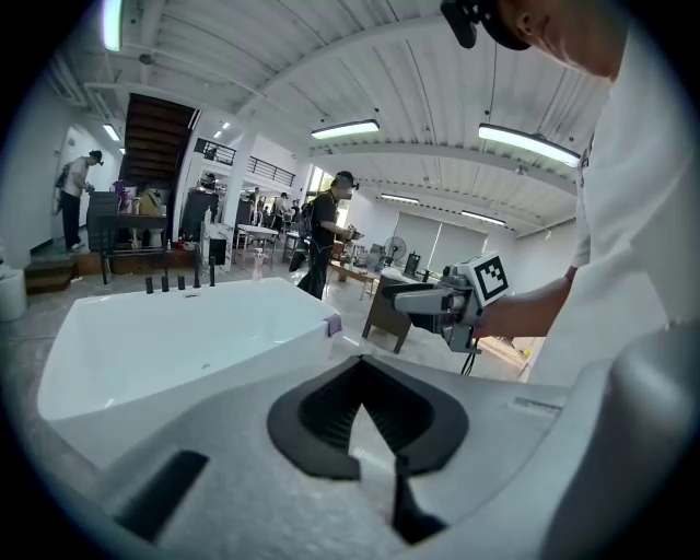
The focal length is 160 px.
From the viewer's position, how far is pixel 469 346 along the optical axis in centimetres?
22.4

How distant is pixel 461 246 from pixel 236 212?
5774 mm

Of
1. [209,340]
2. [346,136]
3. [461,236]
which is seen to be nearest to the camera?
[209,340]

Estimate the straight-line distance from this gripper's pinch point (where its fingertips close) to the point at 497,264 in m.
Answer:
0.229

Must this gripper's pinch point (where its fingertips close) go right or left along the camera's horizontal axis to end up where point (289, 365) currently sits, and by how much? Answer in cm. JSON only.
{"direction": "left", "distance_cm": 34.3}

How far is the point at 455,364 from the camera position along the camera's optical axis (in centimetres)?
170.8

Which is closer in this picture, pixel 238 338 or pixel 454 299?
pixel 454 299

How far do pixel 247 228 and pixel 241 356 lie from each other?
10.306 feet

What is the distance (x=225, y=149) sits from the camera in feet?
17.666

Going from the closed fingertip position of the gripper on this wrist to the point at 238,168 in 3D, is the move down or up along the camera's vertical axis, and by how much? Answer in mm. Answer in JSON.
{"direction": "up", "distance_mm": 2004}

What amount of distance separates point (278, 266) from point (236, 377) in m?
3.467

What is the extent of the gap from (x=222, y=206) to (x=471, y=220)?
20.499 feet

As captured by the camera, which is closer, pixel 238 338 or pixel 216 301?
pixel 238 338

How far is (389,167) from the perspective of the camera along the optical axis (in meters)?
3.502

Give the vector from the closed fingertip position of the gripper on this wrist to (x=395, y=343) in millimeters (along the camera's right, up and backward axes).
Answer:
(504, -763, -1819)

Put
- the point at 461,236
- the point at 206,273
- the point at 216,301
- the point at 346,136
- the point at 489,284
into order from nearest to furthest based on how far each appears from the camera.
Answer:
the point at 489,284
the point at 216,301
the point at 206,273
the point at 346,136
the point at 461,236

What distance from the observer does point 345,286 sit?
3686 millimetres

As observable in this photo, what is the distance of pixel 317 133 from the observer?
2150mm

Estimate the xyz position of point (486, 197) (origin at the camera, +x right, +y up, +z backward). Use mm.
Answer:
(3210, 1962, -3145)

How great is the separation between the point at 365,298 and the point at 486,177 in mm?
3404

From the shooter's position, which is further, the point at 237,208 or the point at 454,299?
the point at 237,208

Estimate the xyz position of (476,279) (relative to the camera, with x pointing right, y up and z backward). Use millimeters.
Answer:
(170, -2, -200)

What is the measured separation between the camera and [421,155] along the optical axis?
2.299m

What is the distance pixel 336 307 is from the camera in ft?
8.315

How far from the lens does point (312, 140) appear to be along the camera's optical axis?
2.952m

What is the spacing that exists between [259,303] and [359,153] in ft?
10.907

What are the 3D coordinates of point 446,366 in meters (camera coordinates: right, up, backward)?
(1.082, -1.039, -1.644)
